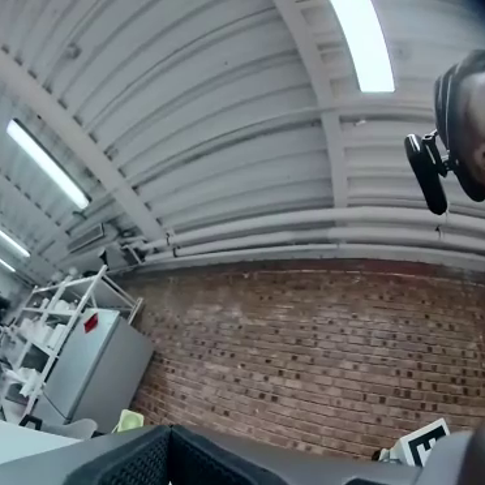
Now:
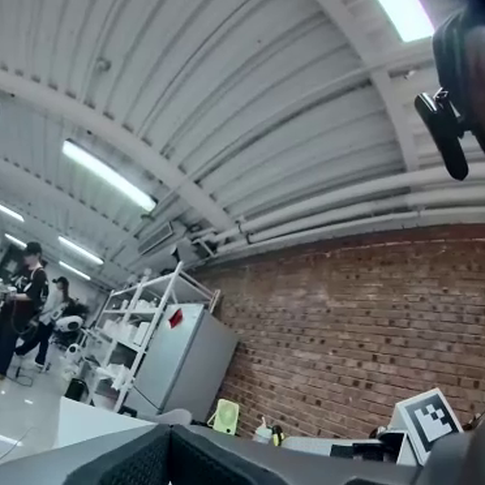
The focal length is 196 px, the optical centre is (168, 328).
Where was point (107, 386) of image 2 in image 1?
[17, 392]
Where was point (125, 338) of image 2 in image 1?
[40, 340]
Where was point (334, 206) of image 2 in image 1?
[259, 232]
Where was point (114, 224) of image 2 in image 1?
[46, 216]
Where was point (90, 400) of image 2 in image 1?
[0, 407]
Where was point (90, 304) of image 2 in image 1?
[12, 299]
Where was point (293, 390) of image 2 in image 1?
[203, 401]
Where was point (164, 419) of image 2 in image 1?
[70, 429]
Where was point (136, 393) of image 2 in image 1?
[45, 400]
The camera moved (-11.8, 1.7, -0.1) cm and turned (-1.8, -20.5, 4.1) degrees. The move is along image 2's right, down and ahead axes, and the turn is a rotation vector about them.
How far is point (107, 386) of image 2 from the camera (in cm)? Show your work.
Same point in image 1: (17, 392)
Lens distortion: too large to triangulate
Depth: about 248.3 cm
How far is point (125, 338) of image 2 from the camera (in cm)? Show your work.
Same point in image 1: (40, 340)
Lens distortion: too large to triangulate
Depth: about 241.7 cm
